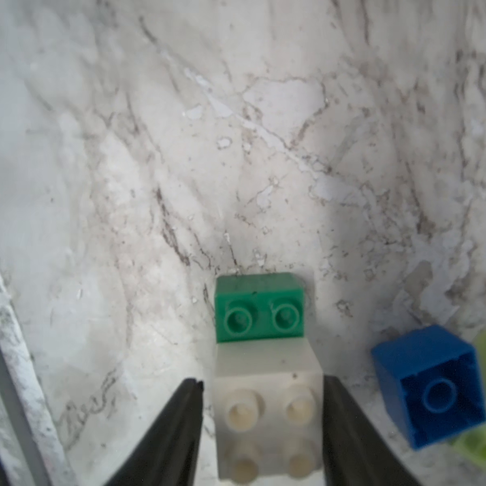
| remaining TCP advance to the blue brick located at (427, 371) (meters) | 0.011 |
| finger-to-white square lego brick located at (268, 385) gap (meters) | 0.021 |
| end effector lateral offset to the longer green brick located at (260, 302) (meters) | right 0.002 |
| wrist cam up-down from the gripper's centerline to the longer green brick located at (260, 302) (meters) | up 0.028 |
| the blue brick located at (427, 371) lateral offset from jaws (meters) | right 0.067 |
